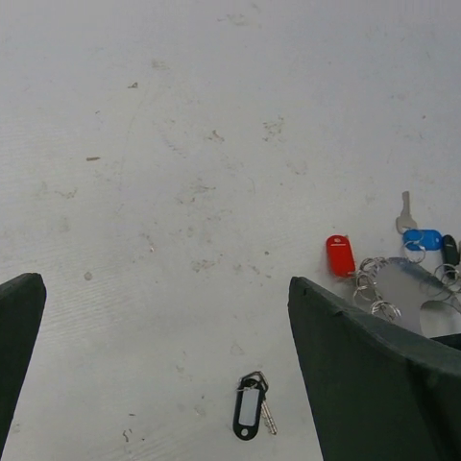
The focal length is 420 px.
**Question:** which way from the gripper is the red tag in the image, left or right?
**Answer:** right

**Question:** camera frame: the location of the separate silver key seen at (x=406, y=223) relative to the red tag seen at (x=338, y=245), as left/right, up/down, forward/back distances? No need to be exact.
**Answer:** right by 88 mm, up by 23 mm, forward by 37 mm

